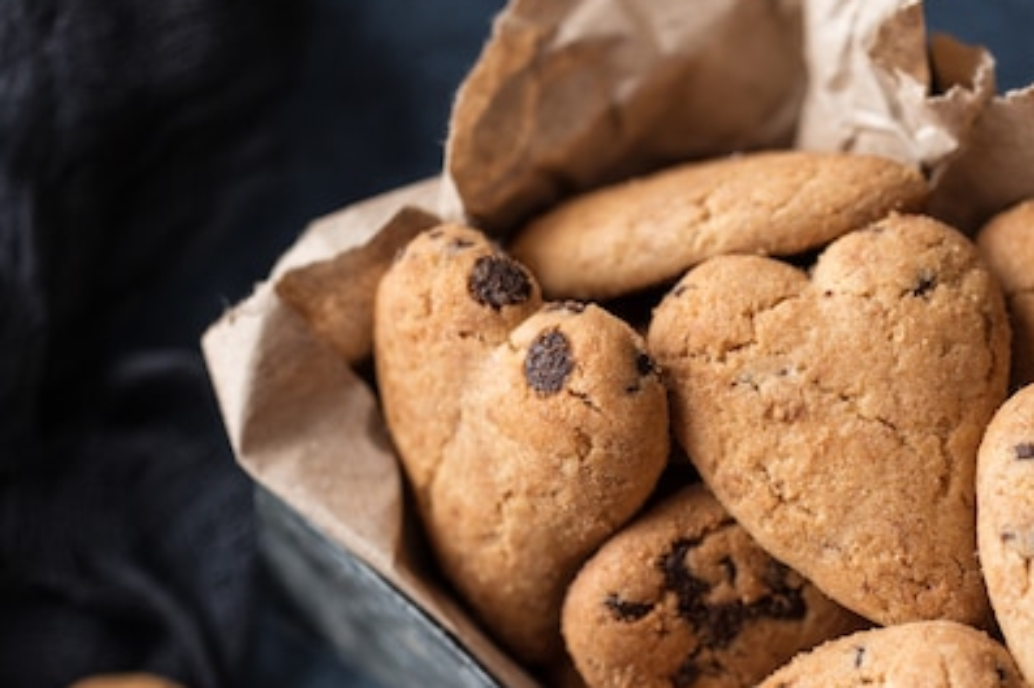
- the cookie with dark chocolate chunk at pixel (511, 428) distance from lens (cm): 38.9
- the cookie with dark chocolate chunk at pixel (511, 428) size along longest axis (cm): 6.0
